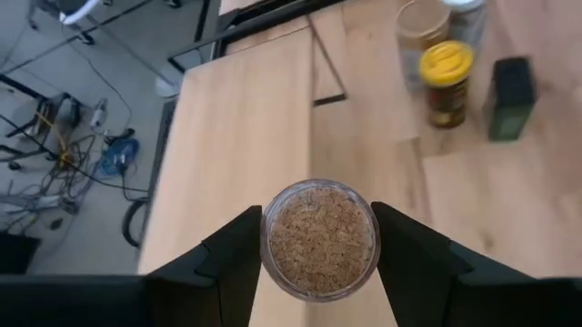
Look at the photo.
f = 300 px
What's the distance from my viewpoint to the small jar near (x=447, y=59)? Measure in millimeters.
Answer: I'd say 298 mm.
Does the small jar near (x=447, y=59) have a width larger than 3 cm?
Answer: Yes
